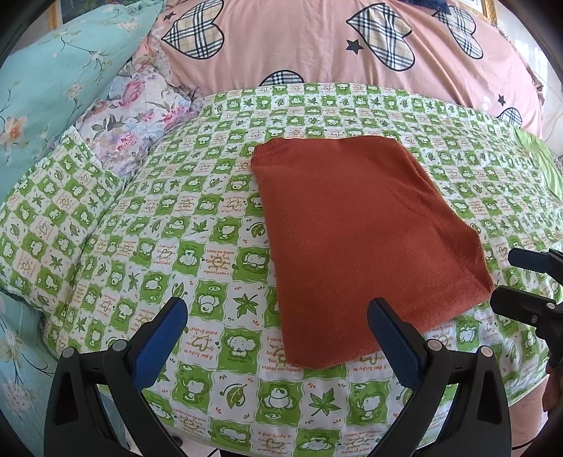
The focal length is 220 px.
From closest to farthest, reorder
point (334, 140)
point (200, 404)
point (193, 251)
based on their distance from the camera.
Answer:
point (200, 404) → point (193, 251) → point (334, 140)

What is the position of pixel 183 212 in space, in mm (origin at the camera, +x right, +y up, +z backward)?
(-140, 38, -305)

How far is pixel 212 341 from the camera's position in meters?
0.189

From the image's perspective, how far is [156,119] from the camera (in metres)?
0.438

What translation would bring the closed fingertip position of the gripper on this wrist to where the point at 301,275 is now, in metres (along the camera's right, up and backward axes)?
(0.022, 0.001, -0.060)

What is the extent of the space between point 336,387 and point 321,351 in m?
0.041

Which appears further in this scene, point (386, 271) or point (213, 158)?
point (213, 158)

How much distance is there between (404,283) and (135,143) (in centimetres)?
58.3

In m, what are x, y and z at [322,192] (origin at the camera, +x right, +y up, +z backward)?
(0.053, 0.052, -0.248)

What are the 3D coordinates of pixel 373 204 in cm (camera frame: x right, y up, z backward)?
(10.9, 3.7, -22.9)

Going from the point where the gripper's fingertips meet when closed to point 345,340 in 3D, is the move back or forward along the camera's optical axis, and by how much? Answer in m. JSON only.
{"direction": "forward", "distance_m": 0.025}

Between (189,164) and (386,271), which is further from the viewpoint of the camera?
(189,164)

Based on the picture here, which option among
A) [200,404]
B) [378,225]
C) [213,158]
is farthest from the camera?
[213,158]

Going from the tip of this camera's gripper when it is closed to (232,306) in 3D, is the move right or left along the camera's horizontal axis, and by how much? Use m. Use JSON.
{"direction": "left", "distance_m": 0.045}

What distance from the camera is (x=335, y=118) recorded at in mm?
412

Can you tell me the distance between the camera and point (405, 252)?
0.621 ft

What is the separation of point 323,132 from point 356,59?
264mm

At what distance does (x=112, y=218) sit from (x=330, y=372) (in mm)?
424

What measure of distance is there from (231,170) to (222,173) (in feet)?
0.051

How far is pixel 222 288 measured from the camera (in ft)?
0.744

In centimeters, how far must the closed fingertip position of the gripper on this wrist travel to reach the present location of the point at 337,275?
7.7

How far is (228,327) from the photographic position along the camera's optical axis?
0.653ft

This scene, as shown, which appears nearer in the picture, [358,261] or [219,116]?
[358,261]

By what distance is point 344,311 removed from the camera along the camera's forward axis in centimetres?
16.8

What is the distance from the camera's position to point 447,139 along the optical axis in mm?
347

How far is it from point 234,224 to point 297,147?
159mm

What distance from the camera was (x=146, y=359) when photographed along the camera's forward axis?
0.062 metres
